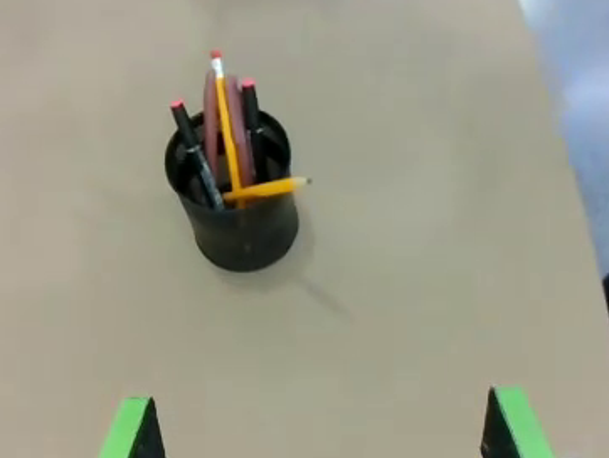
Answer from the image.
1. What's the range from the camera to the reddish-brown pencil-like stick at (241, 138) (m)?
About 0.404 metres from the camera.
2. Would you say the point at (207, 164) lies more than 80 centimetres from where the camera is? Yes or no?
no
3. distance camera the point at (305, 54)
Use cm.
About 55.7 centimetres from the camera.
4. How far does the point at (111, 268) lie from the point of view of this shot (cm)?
Maybe 46.6 centimetres.
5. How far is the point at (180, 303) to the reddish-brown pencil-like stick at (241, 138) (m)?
Straight line: 0.136 metres.
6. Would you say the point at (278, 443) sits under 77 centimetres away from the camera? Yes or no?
yes
